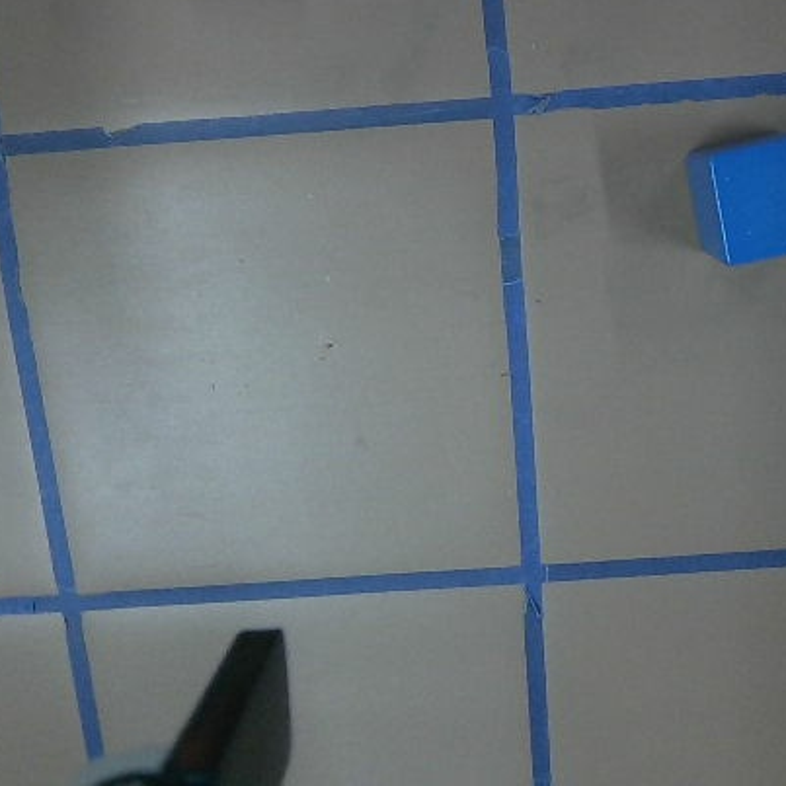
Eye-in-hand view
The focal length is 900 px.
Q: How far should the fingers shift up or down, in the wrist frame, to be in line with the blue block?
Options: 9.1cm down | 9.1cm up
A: 9.1cm up
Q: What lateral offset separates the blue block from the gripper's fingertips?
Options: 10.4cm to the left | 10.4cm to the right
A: 10.4cm to the right
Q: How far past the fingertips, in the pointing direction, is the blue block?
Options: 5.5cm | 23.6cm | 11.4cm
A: 23.6cm
